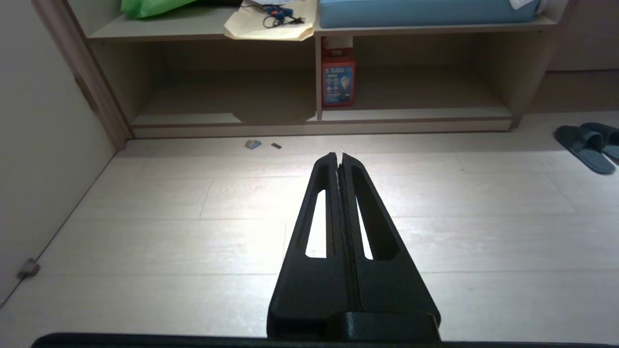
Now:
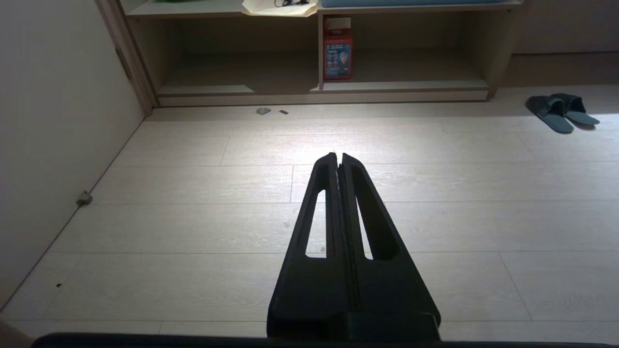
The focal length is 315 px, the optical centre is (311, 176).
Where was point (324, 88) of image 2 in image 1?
[322, 117]
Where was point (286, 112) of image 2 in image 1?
[279, 146]
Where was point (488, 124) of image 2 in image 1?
[513, 162]
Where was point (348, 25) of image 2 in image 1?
[350, 44]
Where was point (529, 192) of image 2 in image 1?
[573, 257]
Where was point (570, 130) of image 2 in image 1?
[612, 170]
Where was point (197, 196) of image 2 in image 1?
[170, 263]
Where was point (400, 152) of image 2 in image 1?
[413, 200]
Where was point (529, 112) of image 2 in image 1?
[560, 146]
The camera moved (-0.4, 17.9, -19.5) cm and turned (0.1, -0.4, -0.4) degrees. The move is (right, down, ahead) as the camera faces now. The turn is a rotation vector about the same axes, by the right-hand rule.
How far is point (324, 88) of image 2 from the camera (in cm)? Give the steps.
Same point in image 1: (322, 117)
Lens distortion: small
Corrected for the turn = (322, 117) rotated by (-0.1, 0.4, 0.4) degrees = (325, 118)
Parallax in y = 118 - 88 = 30 px
Pixels from centre = 118 - 176 = -58 px
Depth = (focal length × move down - pixels from centre × move ahead) / parallax = (315 × 17.9 - (-58) × (-19.5)) / 30 = (5638.5 - 1131) / 30 = 4507.5 / 30 = 150.2 cm
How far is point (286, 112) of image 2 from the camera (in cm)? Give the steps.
Same point in image 1: (279, 146)
Lens distortion: small
Corrected for the turn = (279, 146) rotated by (-0.1, 0.4, 0.4) degrees = (281, 146)
Parallax in y = 146 - 112 = 34 px
Pixels from centre = 146 - 176 = -30 px
Depth = (focal length × move down - pixels from centre × move ahead) / parallax = (315 × 17.9 - (-30) × (-19.5)) / 34 = (5638.5 - 585) / 34 = 5053.5 / 34 = 148.6 cm
